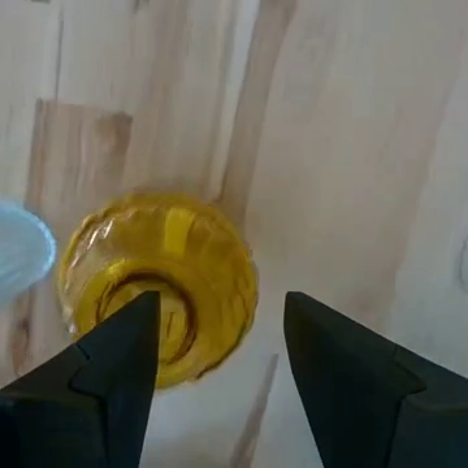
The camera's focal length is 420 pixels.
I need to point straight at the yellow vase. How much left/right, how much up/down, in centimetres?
1.8 left and 1.5 up

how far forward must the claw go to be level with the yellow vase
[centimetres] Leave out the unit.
1.1

